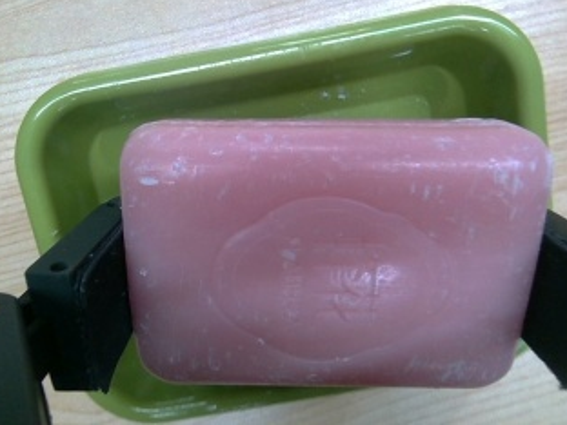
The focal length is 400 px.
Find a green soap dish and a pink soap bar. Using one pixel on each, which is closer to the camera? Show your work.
Green soap dish: at (437, 64), depth ≈ 10.5 cm
Pink soap bar: at (331, 238), depth ≈ 6.7 cm
Depths: 6.7 < 10.5
Closer: pink soap bar
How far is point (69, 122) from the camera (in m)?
0.10
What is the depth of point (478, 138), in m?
0.06
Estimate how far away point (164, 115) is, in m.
0.11
